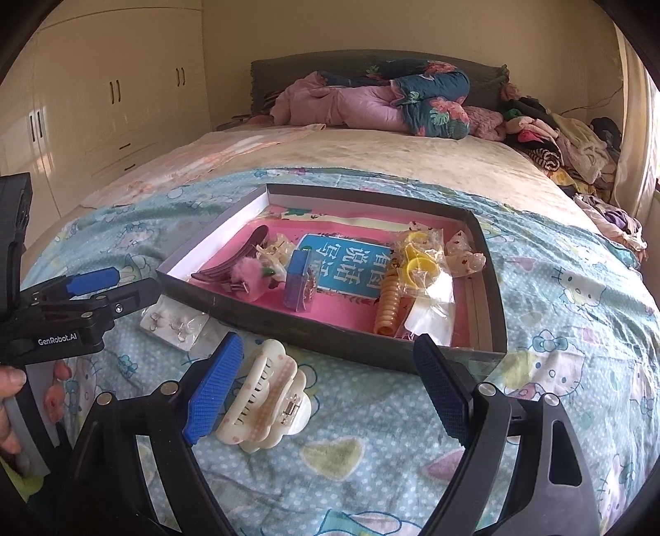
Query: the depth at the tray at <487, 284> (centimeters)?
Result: around 19.6 cm
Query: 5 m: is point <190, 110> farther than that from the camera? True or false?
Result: false
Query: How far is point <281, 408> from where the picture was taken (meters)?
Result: around 0.128 m
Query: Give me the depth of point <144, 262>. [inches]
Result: around 10.7 in
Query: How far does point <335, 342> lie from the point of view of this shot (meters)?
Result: around 0.163 m
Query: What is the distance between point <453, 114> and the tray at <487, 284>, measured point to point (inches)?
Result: around 42.9 in
